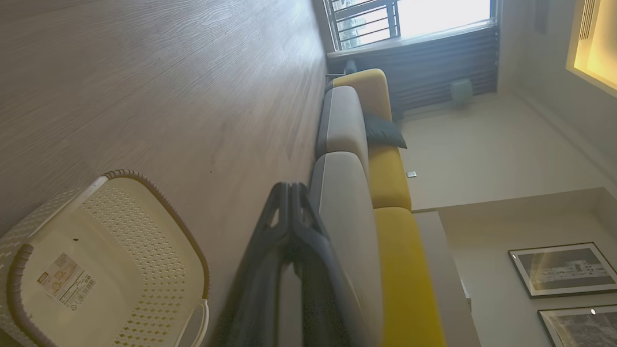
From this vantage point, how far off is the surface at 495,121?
3263 millimeters
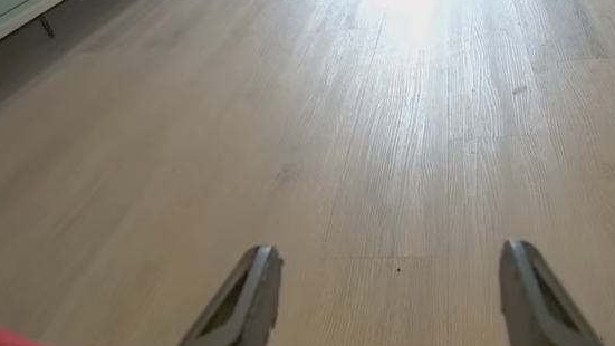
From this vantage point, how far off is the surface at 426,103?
1099 millimeters
